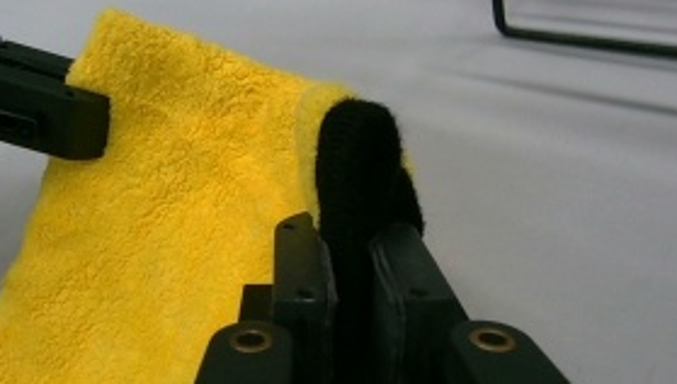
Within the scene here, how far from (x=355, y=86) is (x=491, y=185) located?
8.3 cm

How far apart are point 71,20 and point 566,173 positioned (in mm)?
358

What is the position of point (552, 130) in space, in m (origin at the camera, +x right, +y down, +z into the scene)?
(0.076, -0.022, 0.197)

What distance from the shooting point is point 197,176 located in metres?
0.17

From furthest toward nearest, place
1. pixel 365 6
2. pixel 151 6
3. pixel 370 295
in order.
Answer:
pixel 151 6 > pixel 365 6 > pixel 370 295

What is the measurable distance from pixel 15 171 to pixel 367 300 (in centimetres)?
27.6

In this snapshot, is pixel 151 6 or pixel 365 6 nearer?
pixel 365 6

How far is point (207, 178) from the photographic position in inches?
6.58

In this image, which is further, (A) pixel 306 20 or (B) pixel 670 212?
(A) pixel 306 20

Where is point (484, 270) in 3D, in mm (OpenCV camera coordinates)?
(46, 25, 171)

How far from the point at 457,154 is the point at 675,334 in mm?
89

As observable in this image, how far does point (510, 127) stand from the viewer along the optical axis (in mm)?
202

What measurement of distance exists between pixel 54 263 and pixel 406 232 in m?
0.13

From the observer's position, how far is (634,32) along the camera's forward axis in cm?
21.2

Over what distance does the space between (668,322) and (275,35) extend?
0.723ft

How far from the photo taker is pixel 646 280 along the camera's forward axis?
0.16 m

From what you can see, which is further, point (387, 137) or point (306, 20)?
point (306, 20)

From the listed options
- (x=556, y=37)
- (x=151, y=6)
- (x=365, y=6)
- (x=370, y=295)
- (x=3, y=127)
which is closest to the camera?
(x=370, y=295)

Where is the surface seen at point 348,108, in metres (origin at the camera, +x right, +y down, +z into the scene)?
(0.002, -0.016, 0.102)

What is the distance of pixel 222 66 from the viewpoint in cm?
16.5

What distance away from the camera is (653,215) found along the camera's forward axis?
0.547 ft

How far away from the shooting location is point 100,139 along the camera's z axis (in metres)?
0.17

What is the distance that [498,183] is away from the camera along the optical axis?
0.19 m
